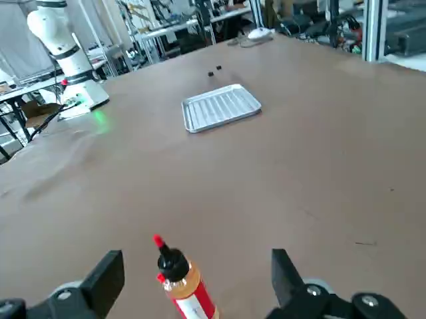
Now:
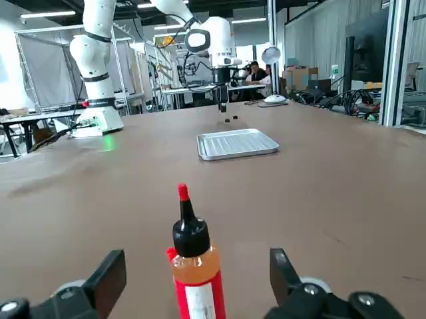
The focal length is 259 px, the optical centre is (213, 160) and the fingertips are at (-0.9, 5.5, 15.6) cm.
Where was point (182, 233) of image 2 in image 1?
[165, 269]
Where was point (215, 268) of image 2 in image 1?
[197, 283]
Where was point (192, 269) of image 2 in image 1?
[178, 289]
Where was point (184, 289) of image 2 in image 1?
[175, 301]
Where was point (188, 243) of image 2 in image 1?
[171, 274]
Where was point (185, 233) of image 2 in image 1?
[167, 268]
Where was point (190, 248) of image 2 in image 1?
[173, 276]
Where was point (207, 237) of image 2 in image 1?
[185, 264]
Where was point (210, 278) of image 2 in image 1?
[193, 291]
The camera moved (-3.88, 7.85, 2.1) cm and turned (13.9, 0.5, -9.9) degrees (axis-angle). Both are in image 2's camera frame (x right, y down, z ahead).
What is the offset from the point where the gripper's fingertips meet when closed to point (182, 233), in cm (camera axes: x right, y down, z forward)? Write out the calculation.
In image 1: (165, 269)
Lens distortion: small
Without the rotation = (165, 269) rotated by (-13.9, -0.5, 9.9) degrees = (129, 341)
Parallax in y = 341 - 233 = 108 px
Pixels from centre = 341 - 160 = 181 px
Depth = (focal length · move down - pixels from centre · move ahead) / parallax = (259 · 7.85 - 181 · 2.1) / 108 = (2033.15 - 380.1) / 108 = 1653.05 / 108 = 15.3 cm
Right of the camera = (x - centre x) · depth / focal length = (182 - 213) · 15.3 / 259 = -1.8 cm
Down from the camera = (y - centre y) · depth / focal length = (233 - 160) · 15.3 / 259 = 4.3 cm
Offset = (right, down, depth) - fingertips = (-1.8, 4.3, 15.3) - (-0.9, 5.5, 15.6) = (-0.9, -1.2, -0.3) cm
Would the fingertips close on that exact spot? maybe
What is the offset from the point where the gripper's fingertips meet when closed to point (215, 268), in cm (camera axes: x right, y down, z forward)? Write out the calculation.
In image 1: (197, 283)
Lens distortion: small
Without the rotation = (197, 283) rotated by (-13.9, -0.5, 9.9) degrees = (161, 366)
Parallax in y = 366 - 268 = 98 px
Pixels from centre = 366 - 160 = 206 px
Depth = (focal length · move down - pixels from centre · move ahead) / parallax = (259 · 7.85 - 206 · 2.1) / 98 = (2033.15 - 432.6) / 98 = 1600.55 / 98 = 16.3 cm
Right of the camera = (x - centre x) · depth / focal length = (215 - 213) · 16.3 / 259 = 0.1 cm
Down from the camera = (y - centre y) · depth / focal length = (268 - 160) · 16.3 / 259 = 6.8 cm
Offset = (right, down, depth) - fingertips = (0.1, 6.8, 16.3) - (-0.9, 5.5, 15.6) = (1.0, 1.3, 0.7) cm
Would the fingertips close on that exact spot? maybe
